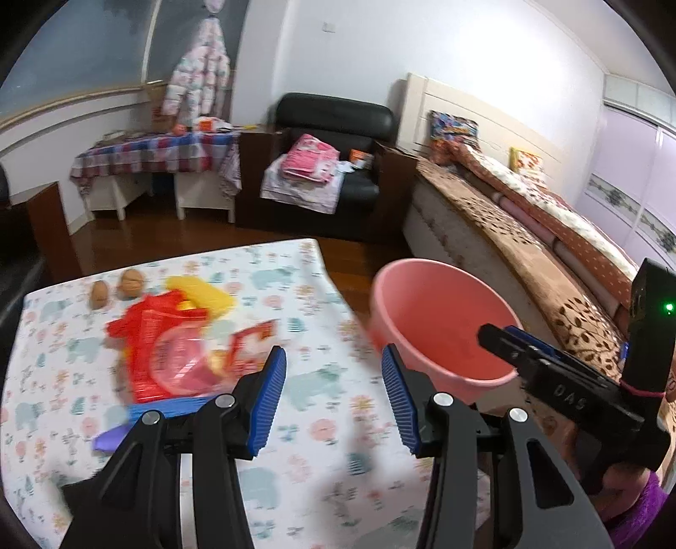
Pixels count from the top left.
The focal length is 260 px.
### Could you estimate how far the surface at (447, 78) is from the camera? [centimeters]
Approximately 133.6 cm.

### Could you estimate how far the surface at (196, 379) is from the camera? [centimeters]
Approximately 20.7 cm.

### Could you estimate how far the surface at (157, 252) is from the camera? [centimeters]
Approximately 112.0 cm.

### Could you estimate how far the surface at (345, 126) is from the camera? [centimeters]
Approximately 145.7 cm.

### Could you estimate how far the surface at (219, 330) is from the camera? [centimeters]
Approximately 26.6 cm.

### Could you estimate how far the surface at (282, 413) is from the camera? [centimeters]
Approximately 20.9 cm.

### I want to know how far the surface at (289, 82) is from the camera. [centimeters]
The surface at (289, 82) sits about 141.0 cm away.

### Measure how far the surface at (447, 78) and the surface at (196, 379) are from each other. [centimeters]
Close to 220.6 cm.

